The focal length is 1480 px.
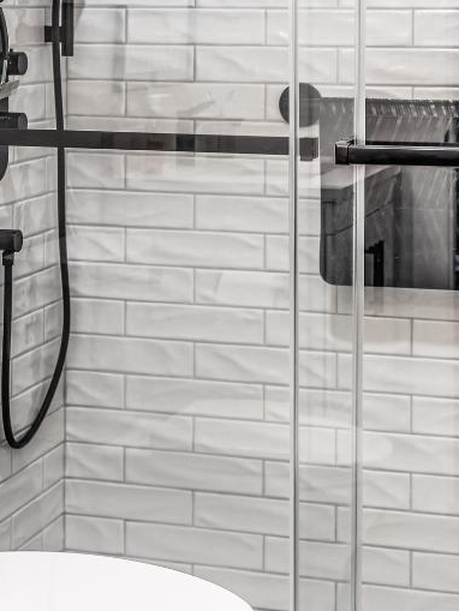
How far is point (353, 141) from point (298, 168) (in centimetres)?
10

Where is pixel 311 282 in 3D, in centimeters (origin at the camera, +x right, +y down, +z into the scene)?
(13, -4, 238)

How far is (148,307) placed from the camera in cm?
245

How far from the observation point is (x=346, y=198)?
2.36 metres

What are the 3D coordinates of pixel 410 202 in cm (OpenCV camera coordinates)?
(29, -16, 236)

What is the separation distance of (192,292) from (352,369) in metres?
0.29

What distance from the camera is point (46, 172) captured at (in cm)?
243

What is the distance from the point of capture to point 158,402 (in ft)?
8.12

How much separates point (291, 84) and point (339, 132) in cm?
11

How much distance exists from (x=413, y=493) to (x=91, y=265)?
66 cm

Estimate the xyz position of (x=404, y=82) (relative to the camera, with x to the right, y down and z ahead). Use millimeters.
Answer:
(275, -352, 2331)

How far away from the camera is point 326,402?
2.41m

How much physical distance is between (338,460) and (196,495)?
24 centimetres

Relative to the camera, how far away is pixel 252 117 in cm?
236

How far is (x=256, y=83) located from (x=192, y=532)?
751mm

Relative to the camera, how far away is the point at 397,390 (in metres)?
2.49

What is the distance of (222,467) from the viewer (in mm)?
2462

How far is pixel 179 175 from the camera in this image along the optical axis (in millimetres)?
2400
